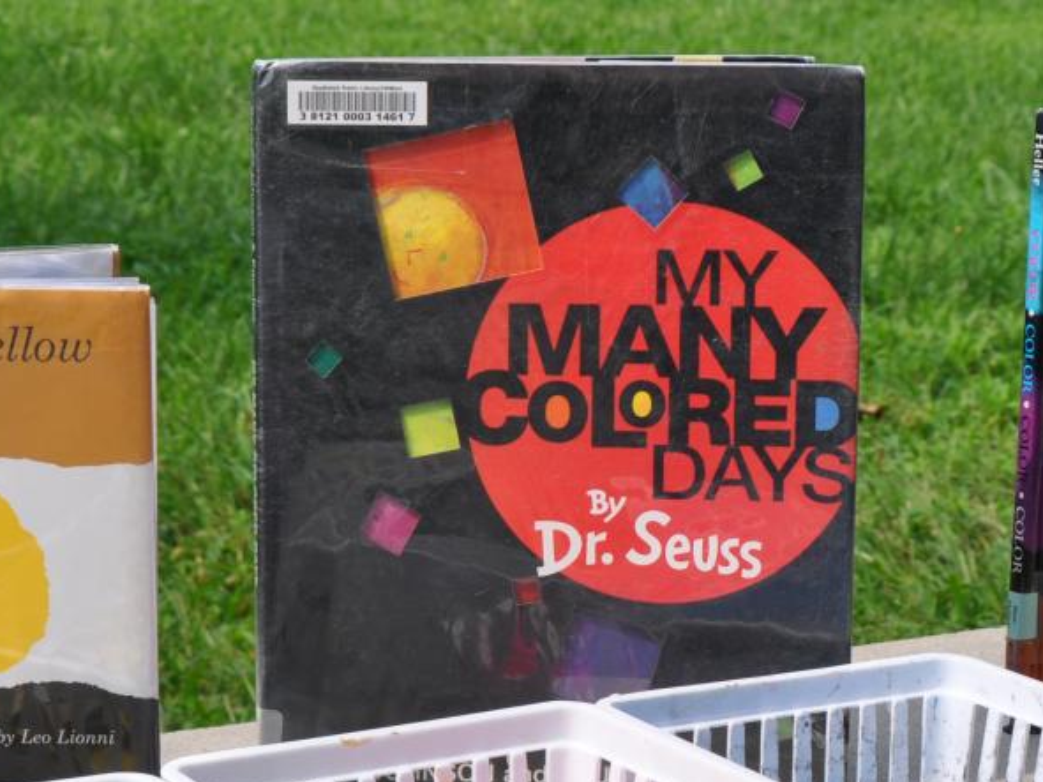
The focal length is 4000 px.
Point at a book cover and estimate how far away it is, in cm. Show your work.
Pixel: (549, 382)
Edge pixels: (401, 721), (690, 64)
Size in the image = √((690 - 401)² + (721 - 64)²) = 718 px
Real size ≈ 26.1 cm
Distance = focal length × real size / size in the image = 4000 × 26.1 / 718 = 145.4 cm
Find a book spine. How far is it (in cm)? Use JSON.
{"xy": [1033, 403], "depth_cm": 152.8}
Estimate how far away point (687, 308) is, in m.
1.45
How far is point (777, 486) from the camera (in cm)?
146.7
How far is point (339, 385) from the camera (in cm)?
145.4
